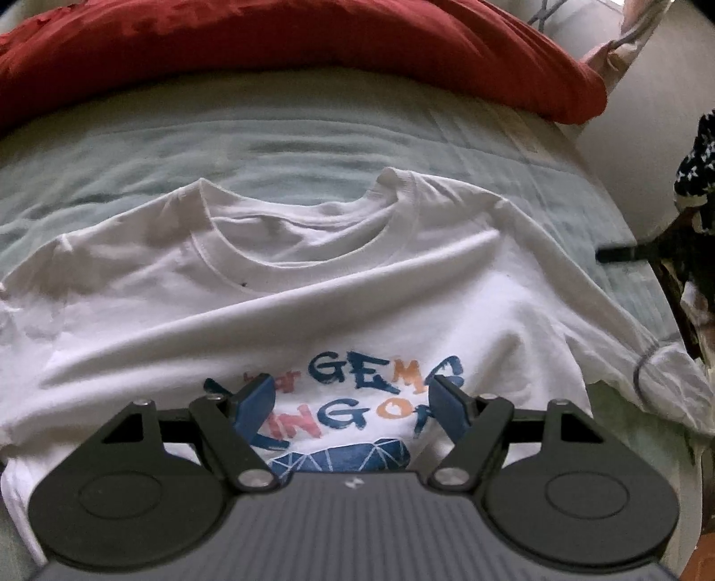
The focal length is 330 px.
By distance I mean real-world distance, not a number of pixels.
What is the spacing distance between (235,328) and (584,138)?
187.5 cm

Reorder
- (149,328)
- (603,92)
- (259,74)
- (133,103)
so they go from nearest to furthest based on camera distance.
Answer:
(149,328), (133,103), (259,74), (603,92)

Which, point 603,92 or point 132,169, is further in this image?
point 603,92

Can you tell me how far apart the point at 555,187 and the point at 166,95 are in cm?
47.5

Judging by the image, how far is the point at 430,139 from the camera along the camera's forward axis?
319 millimetres

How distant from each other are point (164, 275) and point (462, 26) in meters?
0.511

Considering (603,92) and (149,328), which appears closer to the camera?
(149,328)

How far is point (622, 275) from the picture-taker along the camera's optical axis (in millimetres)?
315

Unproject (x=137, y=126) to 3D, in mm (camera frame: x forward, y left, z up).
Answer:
(242, 210, 170)

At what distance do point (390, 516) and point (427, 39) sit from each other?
19.06 inches

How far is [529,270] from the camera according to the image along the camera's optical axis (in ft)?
0.811

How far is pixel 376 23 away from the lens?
0.305 meters

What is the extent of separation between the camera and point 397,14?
30.8cm

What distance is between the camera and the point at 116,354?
153mm

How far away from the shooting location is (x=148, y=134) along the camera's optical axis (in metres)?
0.240

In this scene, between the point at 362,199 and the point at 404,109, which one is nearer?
the point at 362,199

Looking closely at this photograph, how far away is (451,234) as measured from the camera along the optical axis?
0.802 feet

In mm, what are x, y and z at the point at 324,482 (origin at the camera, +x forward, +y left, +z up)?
(61, 6, -36)

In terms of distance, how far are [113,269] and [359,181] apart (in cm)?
19.5

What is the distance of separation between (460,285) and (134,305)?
210 mm

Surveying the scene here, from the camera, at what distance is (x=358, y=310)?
0.192 m

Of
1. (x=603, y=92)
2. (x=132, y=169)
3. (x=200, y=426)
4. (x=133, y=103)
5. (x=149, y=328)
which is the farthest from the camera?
(x=603, y=92)

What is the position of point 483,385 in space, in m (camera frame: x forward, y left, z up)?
(0.170, -0.071, -0.046)
